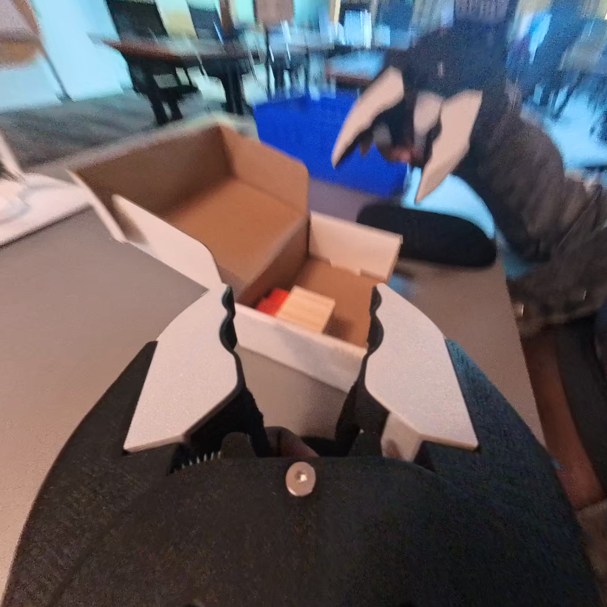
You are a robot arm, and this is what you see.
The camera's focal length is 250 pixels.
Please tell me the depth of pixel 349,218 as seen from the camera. approximately 399 millimeters
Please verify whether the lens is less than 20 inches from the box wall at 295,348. yes
